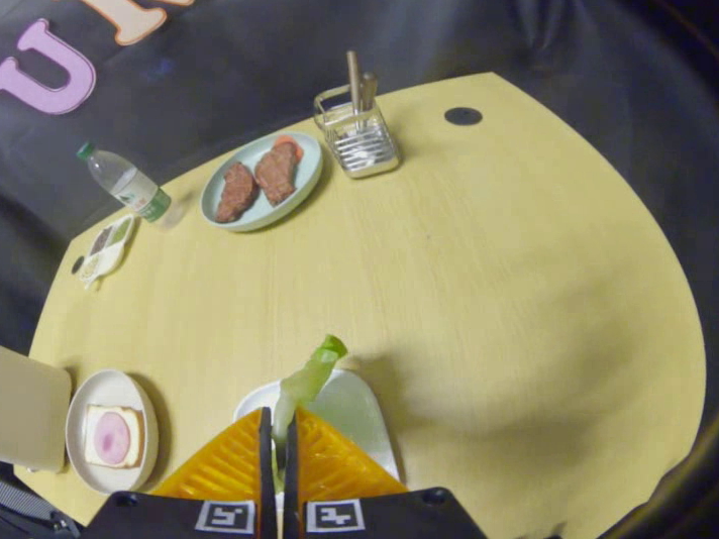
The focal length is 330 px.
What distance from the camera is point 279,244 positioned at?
1.321ft

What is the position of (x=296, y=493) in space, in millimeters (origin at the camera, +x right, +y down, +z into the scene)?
(-14, 74, 74)

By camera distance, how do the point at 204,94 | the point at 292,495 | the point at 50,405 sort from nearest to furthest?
the point at 292,495
the point at 50,405
the point at 204,94

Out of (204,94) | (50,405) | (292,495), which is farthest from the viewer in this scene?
(204,94)

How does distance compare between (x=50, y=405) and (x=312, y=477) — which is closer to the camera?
(x=312, y=477)

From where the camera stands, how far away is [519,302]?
11.01 inches

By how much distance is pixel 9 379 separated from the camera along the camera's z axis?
0.807 feet

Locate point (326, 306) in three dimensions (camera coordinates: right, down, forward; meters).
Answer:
(-0.033, 0.043, 0.335)

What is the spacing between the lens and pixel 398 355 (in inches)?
11.22

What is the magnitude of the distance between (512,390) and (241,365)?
0.877ft

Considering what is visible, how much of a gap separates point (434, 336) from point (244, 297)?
0.222 meters

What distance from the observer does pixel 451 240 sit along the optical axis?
33.6cm

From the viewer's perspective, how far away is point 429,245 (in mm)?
341

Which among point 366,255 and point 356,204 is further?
point 356,204

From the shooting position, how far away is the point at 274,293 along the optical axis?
0.363 metres

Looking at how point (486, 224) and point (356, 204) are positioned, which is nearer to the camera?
point (486, 224)

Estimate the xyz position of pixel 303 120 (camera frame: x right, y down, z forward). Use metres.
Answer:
(-0.094, -0.335, 0.582)

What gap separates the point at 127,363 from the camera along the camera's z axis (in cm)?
36.8

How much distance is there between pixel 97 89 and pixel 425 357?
82.0 centimetres

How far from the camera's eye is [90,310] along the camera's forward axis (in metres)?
0.469

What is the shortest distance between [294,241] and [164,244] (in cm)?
26.8

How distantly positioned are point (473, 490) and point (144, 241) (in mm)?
651

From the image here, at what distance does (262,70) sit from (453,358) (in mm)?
630
